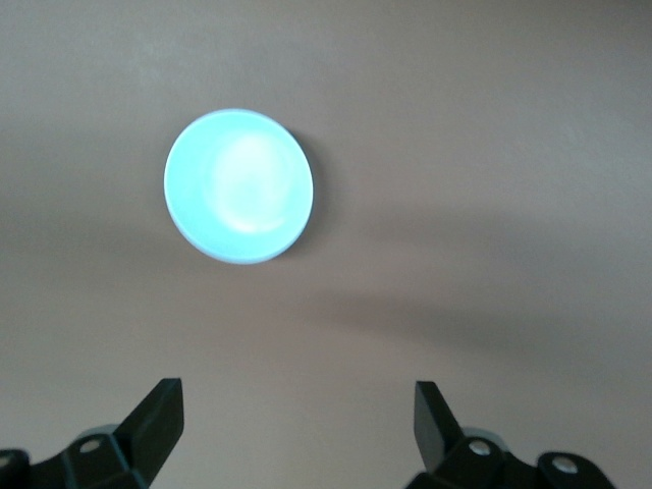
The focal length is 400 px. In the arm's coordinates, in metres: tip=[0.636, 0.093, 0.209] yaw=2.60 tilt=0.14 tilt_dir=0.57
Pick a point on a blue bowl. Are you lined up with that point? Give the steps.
Blue bowl: pixel (238, 178)
Spot straight below the gripper: (328, 255)
Error right in the image ≈ -0.079 m
Error up in the image ≈ 0.071 m
Image right, in the arm's axes = (cos(yaw), sin(yaw)) = (cos(2.60), sin(2.60)) = (-0.857, 0.516)
Image up, in the arm's axes = (-sin(yaw), cos(yaw)) = (-0.516, -0.857)
Move = error right * image right + error up * image up = -0.079 * (-0.857, 0.516) + 0.071 * (-0.516, -0.857) = (0.031, -0.102) m
Goal = tip + move = (0.636, 0.093) + (0.031, -0.102) = (0.667, -0.009) m
Distance to move = sqrt(0.031^2 + (-0.102)^2) = 0.107 m
Lined up (within 0.02 m)? 0.107 >= 0.02, so no
